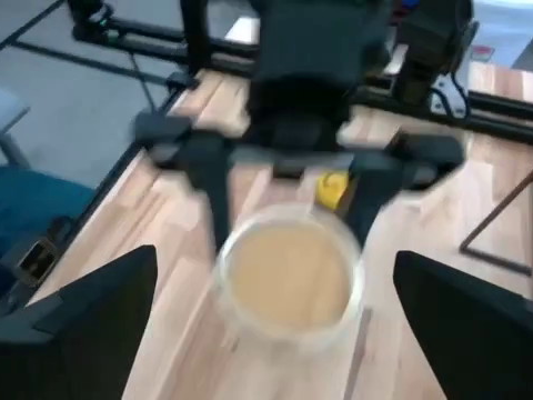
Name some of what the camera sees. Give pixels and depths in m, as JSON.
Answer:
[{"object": "jar", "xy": [292, 272], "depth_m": 0.147}]

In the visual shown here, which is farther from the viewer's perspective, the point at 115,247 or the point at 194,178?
the point at 115,247

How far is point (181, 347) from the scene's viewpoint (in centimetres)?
38.0

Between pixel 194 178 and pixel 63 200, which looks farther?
pixel 63 200

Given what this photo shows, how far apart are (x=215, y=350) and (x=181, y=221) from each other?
17.0 cm

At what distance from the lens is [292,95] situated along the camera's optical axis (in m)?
0.182

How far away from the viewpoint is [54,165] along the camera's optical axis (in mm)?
1571

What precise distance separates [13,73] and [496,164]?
7.779 feet

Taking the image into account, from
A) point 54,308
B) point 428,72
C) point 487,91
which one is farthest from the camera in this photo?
point 487,91

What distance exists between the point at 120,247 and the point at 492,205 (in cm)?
49.0

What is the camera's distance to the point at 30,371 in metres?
0.050

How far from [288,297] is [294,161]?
9.5 cm

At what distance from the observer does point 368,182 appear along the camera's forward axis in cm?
19.5

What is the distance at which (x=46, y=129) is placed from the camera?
170.3cm

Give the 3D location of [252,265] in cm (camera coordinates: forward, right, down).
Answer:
(14.7, -0.6, 2.7)

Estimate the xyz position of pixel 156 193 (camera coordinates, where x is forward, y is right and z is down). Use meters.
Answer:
(0.493, -0.153, -0.008)

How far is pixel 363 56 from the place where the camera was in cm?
15.6

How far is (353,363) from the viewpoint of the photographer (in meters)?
0.377
